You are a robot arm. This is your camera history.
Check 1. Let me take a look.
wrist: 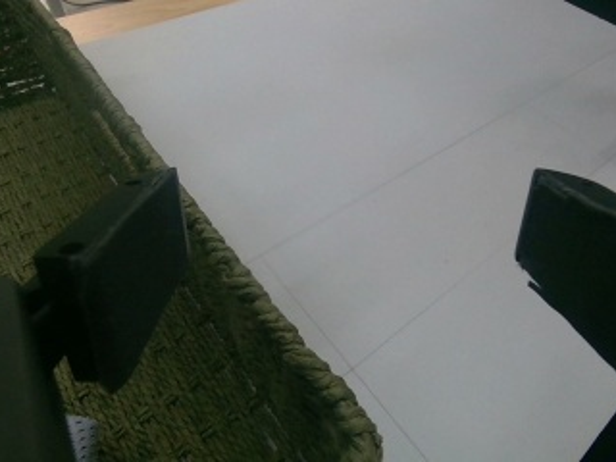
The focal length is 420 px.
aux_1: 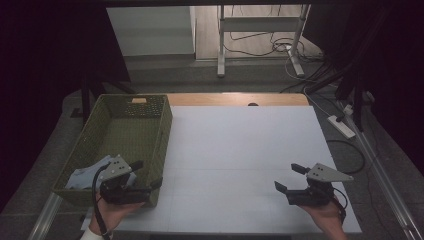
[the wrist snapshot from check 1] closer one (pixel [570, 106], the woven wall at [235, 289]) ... The woven wall at [235, 289].
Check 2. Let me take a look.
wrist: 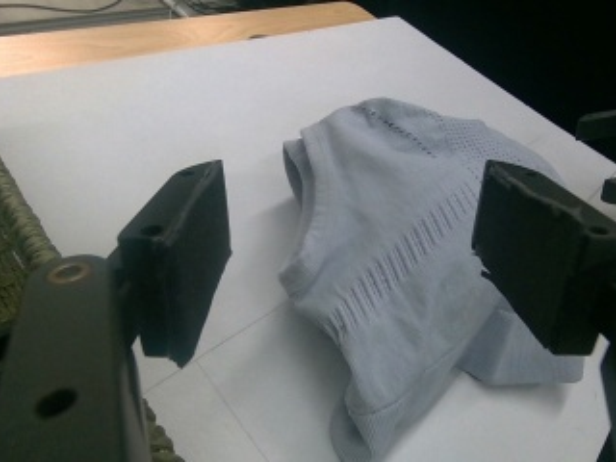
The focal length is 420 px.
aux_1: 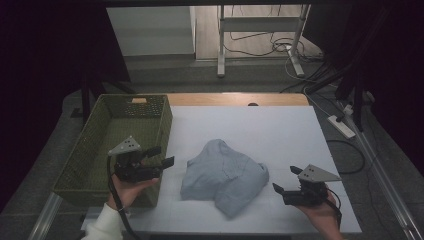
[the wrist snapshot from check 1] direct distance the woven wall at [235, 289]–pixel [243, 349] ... 2.5 inches.
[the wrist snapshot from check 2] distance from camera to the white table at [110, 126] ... 13.7 inches.
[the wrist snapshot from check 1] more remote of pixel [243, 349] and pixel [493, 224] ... Pixel [493, 224].
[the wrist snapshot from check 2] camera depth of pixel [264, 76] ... 17.9 inches.
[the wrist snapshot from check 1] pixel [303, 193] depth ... 12.1 inches.
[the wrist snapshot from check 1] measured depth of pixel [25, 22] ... 10.7 inches.
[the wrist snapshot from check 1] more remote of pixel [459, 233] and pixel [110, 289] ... Pixel [459, 233].
